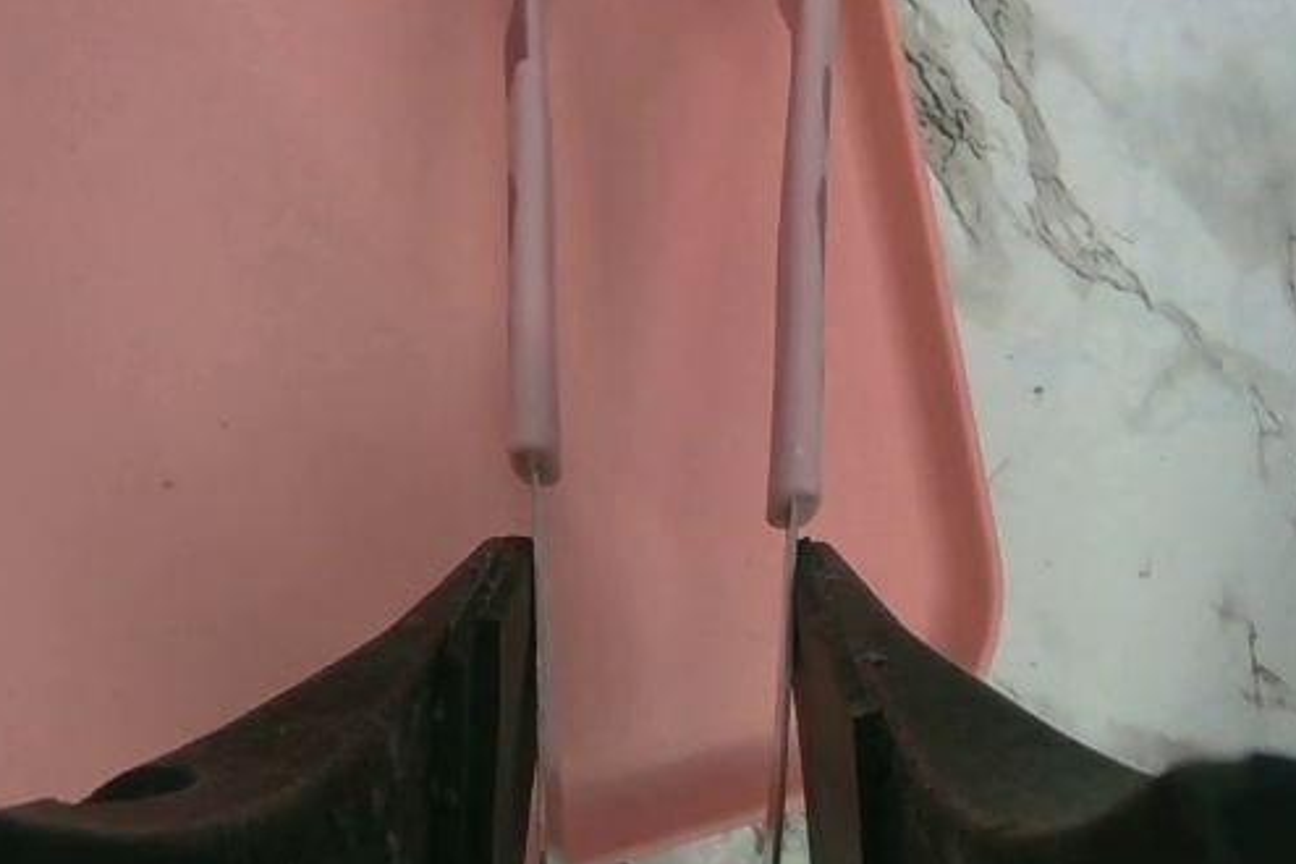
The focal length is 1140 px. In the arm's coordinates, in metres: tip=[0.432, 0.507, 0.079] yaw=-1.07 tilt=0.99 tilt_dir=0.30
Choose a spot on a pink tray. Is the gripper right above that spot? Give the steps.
Pink tray: pixel (48, 108)
Spot straight below the gripper: (591, 552)
Gap right in the picture ≈ -0.087 m
Gap up in the picture ≈ 0.070 m
Picture right, in the arm's axes = (cos(yaw), sin(yaw)) = (cos(-1.07), sin(-1.07)) = (0.480, -0.877)
Picture up, in the arm's axes = (-sin(yaw), cos(yaw)) = (0.877, 0.480)
Move = gap right × picture right + gap up × picture up = -0.087 × (0.480, -0.877) + 0.070 × (0.877, 0.480) = (0.020, 0.110) m
Goal = tip + move = (0.432, 0.507) + (0.020, 0.110) = (0.452, 0.617) m
Distance to move = √(0.020² + 0.110²) = 0.112 m
Lined up (within 0.02 m)? 0.112 ≥ 0.02, so no
